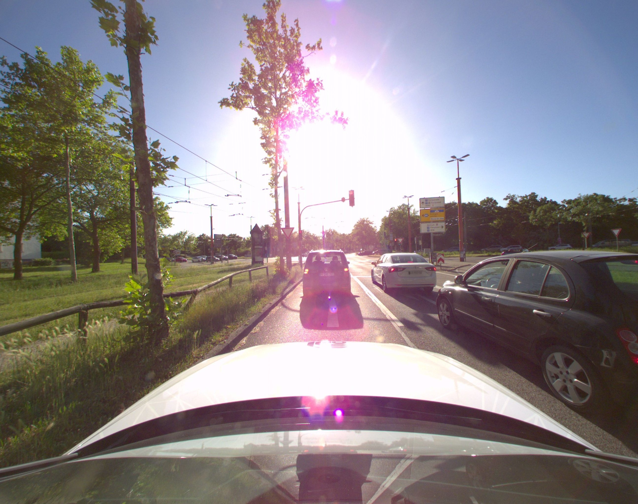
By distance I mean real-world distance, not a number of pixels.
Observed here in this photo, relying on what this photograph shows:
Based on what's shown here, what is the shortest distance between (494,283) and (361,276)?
1128 centimetres

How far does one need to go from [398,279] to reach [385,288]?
82 centimetres

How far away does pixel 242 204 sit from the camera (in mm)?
22091

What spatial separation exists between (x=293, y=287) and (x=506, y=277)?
7.69 meters

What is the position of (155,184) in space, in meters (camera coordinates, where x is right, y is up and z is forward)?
(-2.71, 1.06, 3.87)

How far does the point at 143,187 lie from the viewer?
3.58 metres

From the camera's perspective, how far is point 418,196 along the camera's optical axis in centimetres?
2216

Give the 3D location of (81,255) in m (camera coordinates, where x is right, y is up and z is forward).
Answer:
(-36.29, -0.77, 35.84)

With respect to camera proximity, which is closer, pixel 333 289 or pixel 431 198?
pixel 333 289

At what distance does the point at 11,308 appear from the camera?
6959 mm

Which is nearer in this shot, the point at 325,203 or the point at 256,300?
the point at 256,300

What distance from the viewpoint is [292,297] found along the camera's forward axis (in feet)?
26.9

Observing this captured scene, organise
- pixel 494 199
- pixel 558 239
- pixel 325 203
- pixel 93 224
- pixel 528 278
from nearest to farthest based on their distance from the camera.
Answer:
1. pixel 528 278
2. pixel 325 203
3. pixel 93 224
4. pixel 558 239
5. pixel 494 199

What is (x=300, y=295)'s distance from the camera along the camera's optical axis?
848 cm

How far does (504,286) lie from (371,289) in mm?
6504

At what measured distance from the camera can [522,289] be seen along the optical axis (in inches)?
128

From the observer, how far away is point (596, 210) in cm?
3070

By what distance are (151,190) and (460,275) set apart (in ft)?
17.4

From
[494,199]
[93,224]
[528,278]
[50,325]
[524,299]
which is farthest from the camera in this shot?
[494,199]

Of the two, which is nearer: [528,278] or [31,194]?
[528,278]

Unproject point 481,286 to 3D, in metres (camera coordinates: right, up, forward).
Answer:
(2.49, -0.56, 3.77)

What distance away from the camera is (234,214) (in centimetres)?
2244

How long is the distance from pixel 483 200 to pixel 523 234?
1544cm
